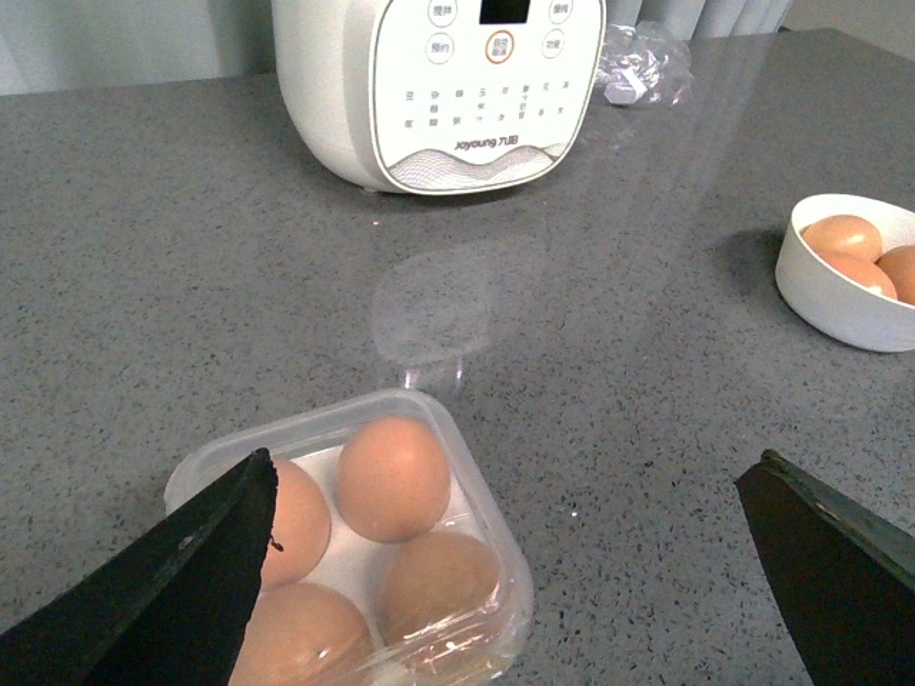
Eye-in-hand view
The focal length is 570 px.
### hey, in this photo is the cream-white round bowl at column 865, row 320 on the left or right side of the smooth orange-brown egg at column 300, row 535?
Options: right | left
right

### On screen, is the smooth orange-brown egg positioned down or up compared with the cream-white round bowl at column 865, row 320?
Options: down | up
down

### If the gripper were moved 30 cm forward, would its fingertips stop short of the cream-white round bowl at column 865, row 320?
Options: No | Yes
No

